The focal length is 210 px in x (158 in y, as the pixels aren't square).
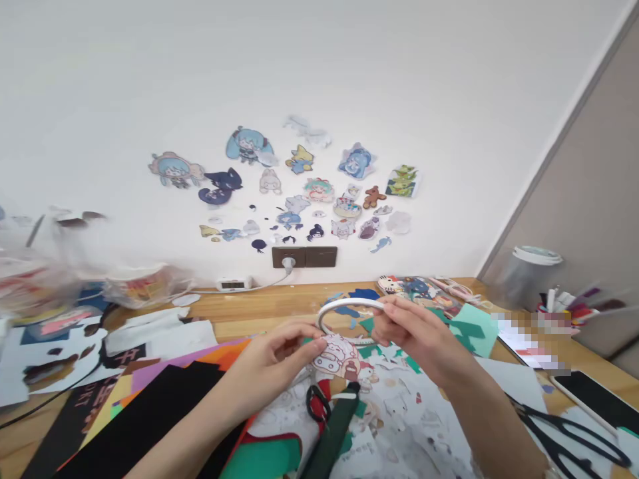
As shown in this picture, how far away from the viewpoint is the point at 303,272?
0.618m

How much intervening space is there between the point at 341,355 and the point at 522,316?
22.38 inches

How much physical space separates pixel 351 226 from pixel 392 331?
38.5 centimetres

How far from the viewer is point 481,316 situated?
1.479 ft

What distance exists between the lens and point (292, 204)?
0.501 metres

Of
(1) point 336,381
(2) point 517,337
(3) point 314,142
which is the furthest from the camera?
(2) point 517,337

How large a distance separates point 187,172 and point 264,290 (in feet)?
1.380

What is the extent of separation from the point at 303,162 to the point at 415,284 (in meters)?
0.505

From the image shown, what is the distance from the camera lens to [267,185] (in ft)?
1.563

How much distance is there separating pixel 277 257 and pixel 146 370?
33.4cm

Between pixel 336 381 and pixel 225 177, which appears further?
pixel 225 177

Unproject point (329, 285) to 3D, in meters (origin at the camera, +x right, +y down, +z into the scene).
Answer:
(0.033, 0.189, 0.644)

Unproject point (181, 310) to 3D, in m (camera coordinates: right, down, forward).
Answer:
(-0.297, 0.208, 0.497)

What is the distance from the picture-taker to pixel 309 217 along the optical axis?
20.73 inches

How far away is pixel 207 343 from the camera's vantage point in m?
0.424

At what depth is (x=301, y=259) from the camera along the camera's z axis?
589mm

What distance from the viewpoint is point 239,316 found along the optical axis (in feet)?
1.663

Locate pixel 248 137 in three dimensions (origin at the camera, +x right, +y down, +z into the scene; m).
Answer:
(-0.134, -0.259, 0.422)

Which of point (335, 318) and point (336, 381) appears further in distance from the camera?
point (335, 318)

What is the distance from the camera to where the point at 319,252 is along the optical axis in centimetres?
58.4

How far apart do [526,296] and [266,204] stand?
77.9 centimetres

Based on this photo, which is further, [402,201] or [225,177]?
[402,201]

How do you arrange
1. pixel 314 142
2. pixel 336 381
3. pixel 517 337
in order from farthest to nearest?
pixel 517 337
pixel 314 142
pixel 336 381
